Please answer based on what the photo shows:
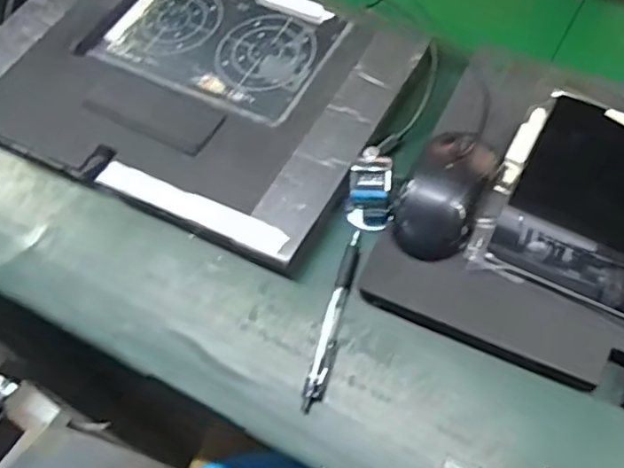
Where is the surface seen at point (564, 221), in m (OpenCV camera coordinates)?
(0.363, -0.018, 0.804)

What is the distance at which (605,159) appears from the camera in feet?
2.406

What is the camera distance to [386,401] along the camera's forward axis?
0.426m

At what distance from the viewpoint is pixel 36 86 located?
57.7 cm

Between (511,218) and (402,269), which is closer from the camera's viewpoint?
(402,269)

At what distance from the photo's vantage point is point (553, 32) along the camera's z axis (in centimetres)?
55.8

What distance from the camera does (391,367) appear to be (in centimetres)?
43.6

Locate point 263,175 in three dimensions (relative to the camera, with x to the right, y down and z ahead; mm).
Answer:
(-35, -48, 493)

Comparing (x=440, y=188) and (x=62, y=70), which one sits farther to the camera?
(x=62, y=70)

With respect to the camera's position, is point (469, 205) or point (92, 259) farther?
point (92, 259)

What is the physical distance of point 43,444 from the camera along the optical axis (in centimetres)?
61.1

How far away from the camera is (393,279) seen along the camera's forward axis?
445 mm

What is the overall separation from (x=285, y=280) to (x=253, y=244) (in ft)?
0.128

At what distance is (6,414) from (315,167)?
13.27 inches

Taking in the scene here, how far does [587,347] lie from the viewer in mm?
392

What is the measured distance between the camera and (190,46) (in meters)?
0.566

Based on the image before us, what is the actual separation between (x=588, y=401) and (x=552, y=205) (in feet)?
1.487

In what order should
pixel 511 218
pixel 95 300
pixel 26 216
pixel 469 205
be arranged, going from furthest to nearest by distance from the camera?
pixel 511 218, pixel 26 216, pixel 95 300, pixel 469 205

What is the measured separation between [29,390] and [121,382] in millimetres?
157

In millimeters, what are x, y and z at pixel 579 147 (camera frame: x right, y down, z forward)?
(360, -116, 745)

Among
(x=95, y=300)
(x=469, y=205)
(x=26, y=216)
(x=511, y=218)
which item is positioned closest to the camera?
(x=469, y=205)

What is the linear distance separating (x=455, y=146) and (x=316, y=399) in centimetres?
21.0

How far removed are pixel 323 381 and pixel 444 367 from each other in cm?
8.7
